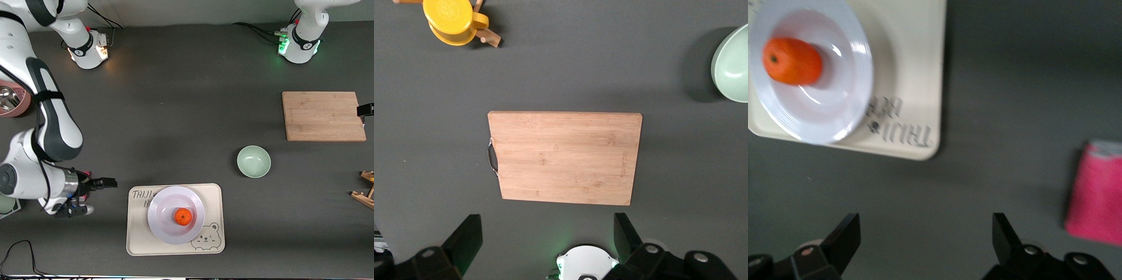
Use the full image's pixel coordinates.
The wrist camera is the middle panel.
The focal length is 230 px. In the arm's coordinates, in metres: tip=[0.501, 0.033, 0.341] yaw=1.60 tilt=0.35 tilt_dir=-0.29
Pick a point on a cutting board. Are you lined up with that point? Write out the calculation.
Cutting board: pixel (566, 158)
Spot straight below the gripper: (576, 105)
Offset right in the picture: about -0.022 m
Offset up in the picture: about -0.124 m
Picture right, in the arm's axes = (cos(yaw), sin(yaw)) = (cos(1.60), sin(1.60)) = (-0.029, 1.000)
Picture up, in the arm's axes = (-sin(yaw), cos(yaw)) = (-1.000, -0.029)
Move = offset right * picture right + offset up * picture up = -0.022 * (-0.029, 1.000) + (-0.124) * (-1.000, -0.029) = (0.125, -0.018) m
Target = tip + move = (0.501, 0.033) + (0.125, -0.018) = (0.626, 0.015) m
Distance to move = sqrt(0.125^2 + (-0.018)^2) = 0.126 m
Lined up (within 0.02 m)? 0.126 >= 0.02, so no
